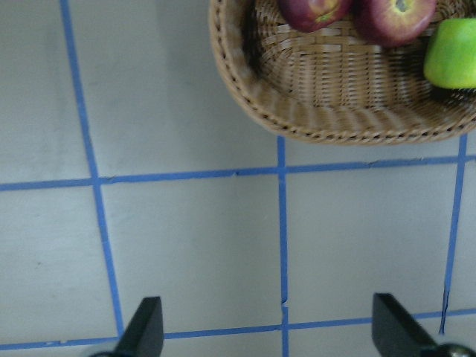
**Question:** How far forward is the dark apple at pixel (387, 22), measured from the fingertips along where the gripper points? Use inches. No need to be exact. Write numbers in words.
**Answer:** eight inches

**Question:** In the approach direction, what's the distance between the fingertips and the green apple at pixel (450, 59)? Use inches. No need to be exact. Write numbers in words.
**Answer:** eight inches

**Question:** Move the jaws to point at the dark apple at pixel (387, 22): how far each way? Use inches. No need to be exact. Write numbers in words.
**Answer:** right five inches, up eight inches

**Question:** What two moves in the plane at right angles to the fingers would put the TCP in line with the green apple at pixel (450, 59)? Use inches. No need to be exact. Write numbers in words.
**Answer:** right eight inches, up six inches

